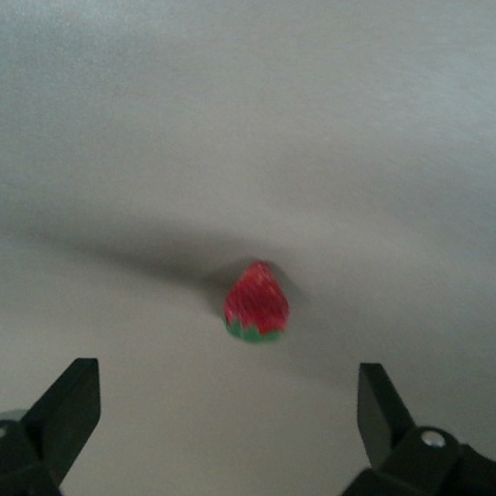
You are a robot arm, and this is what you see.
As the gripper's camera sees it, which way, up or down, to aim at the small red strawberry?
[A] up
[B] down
[A] up
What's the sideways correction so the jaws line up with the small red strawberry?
Right by 0.4 in.
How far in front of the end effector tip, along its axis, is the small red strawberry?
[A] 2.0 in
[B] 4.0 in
[A] 2.0 in
